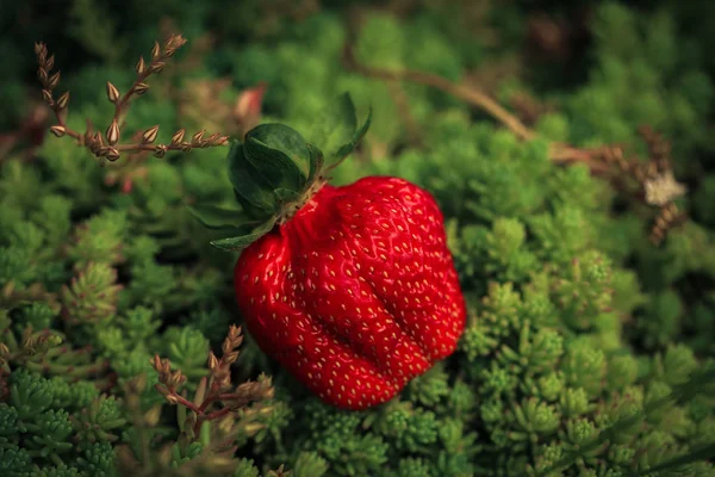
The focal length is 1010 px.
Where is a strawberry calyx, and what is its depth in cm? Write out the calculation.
Location: (280, 172)
Edge pixels: (211, 243), (354, 110)
Apparent size = √((354 - 211)² + (243 - 110)²) = 195 px
Real size ≈ 3.4 cm
Distance = focal length · real size / apparent size = 1010 · 3.4 / 195 = 17.6 cm
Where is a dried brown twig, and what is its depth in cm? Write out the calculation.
Location: (567, 154)
Edge pixels: (346, 47), (682, 194)
Apparent size = √((682 - 346)² + (194 - 47)²) = 367 px
Real size ≈ 8.1 cm
Distance = focal length · real size / apparent size = 1010 · 8.1 / 367 = 22.3 cm
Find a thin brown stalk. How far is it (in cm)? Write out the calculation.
Location: (447, 88)
Edge pixels: (344, 53), (535, 134)
Apparent size = √((535 - 344)² + (134 - 53)²) = 207 px
Real size ≈ 4.9 cm
Distance = focal length · real size / apparent size = 1010 · 4.9 / 207 = 23.9 cm
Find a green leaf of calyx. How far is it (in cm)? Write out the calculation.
Location: (250, 183)
Edge pixels: (231, 144), (271, 215)
Apparent size = √((271 - 231)² + (215 - 144)²) = 81 px
Real size ≈ 1.4 cm
Distance = focal length · real size / apparent size = 1010 · 1.4 / 81 = 17.5 cm
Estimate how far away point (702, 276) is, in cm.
22.7
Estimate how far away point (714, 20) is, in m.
0.263
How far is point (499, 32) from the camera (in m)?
0.284
